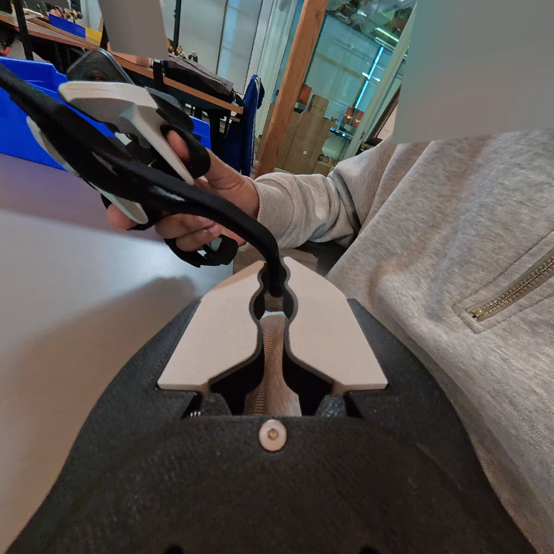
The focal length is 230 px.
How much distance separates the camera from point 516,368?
12.7cm

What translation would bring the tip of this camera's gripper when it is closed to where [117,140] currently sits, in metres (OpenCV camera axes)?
(-0.109, -0.085, 0.016)

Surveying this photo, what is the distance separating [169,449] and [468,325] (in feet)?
0.61

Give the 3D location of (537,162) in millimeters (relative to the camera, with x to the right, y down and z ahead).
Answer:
(168, -74, 150)

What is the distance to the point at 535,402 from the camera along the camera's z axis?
0.12 meters

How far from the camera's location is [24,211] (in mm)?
260

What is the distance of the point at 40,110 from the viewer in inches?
3.66

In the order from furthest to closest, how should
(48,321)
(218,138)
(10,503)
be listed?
(218,138)
(48,321)
(10,503)

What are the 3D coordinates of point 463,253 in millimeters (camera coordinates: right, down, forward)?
(136, -17, 170)

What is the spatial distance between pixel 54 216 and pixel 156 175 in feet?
0.89

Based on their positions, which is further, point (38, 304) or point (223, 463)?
point (38, 304)

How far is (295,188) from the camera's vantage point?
296 mm

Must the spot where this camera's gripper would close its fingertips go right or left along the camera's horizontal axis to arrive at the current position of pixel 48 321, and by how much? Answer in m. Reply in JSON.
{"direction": "left", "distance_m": 0.174}

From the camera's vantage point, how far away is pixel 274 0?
4528 millimetres

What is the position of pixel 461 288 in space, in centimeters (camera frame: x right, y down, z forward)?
(13.1, 0.8, 16.5)

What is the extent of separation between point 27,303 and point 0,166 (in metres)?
0.27

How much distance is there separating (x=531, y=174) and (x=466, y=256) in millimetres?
61

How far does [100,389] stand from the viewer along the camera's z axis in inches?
6.13

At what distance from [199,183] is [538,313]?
0.842ft

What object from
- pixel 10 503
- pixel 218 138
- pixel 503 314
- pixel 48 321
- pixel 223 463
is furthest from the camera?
pixel 218 138

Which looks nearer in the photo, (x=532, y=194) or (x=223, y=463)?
(x=223, y=463)

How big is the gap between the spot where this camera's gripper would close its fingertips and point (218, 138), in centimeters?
192.9

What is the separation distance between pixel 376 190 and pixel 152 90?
267mm

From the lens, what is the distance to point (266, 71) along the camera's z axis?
4953mm

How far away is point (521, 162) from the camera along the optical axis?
0.16 meters

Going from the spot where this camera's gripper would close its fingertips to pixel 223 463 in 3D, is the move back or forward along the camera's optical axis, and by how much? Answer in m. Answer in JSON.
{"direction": "back", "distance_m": 0.098}

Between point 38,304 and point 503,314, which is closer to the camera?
point 503,314
